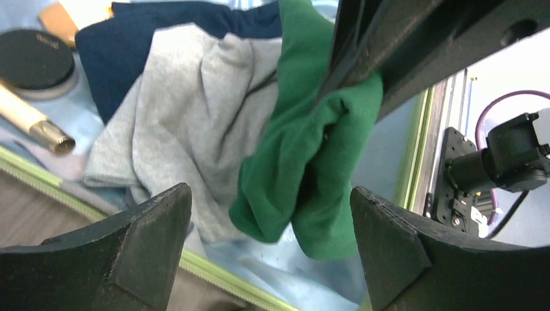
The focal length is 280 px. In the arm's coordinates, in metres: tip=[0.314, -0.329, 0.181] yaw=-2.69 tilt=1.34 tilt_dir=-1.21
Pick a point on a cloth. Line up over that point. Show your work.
Cloth: pixel (294, 175)
Spot straight below the gripper: (269, 191)
Error right in the picture: about 0.006 m
Error up in the picture: about 0.004 m
Picture right, in the arm's axes = (cos(yaw), sin(yaw)) = (cos(-2.69), sin(-2.69)) = (-0.900, -0.436)
Picture up, in the arm's axes = (-sin(yaw), cos(yaw)) = (0.436, -0.900)
Move = error right * picture right + error up * picture up = 0.006 * (-0.900, -0.436) + 0.004 * (0.436, -0.900) = (-0.004, -0.006) m
Goal = tip + move = (0.314, -0.329) + (-0.004, -0.006) = (0.310, -0.335) m
Length of the move = sqrt((-0.004)^2 + (-0.006)^2) = 0.007 m
Already lined up (within 0.02 m)? 0.007 < 0.02, so yes
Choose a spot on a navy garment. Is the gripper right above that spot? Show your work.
Navy garment: pixel (113, 41)
Spot straight below the gripper: (269, 191)
Error right in the picture: about -0.121 m
Error up in the picture: about 0.160 m
Picture right, in the arm's axes = (cos(yaw), sin(yaw)) = (cos(-2.69), sin(-2.69)) = (-0.900, -0.436)
Picture up, in the arm's axes = (-sin(yaw), cos(yaw)) = (0.436, -0.900)
Move = error right * picture right + error up * picture up = -0.121 * (-0.900, -0.436) + 0.160 * (0.436, -0.900) = (0.179, -0.091) m
Goal = tip + move = (0.314, -0.329) + (0.179, -0.091) = (0.493, -0.420) m
Length of the move = sqrt(0.179^2 + (-0.091)^2) = 0.201 m
Lined up (within 0.02 m)? 0.201 >= 0.02, so no
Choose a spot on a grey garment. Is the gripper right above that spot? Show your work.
Grey garment: pixel (180, 135)
Spot straight below the gripper: (269, 191)
Error right in the picture: about -0.049 m
Error up in the picture: about 0.082 m
Picture right, in the arm's axes = (cos(yaw), sin(yaw)) = (cos(-2.69), sin(-2.69)) = (-0.900, -0.436)
Picture up, in the arm's axes = (-sin(yaw), cos(yaw)) = (0.436, -0.900)
Move = error right * picture right + error up * picture up = -0.049 * (-0.900, -0.436) + 0.082 * (0.436, -0.900) = (0.080, -0.052) m
Goal = tip + move = (0.314, -0.329) + (0.080, -0.052) = (0.394, -0.381) m
Length of the move = sqrt(0.080^2 + (-0.052)^2) = 0.095 m
Lined up (within 0.02 m)? 0.095 >= 0.02, so no
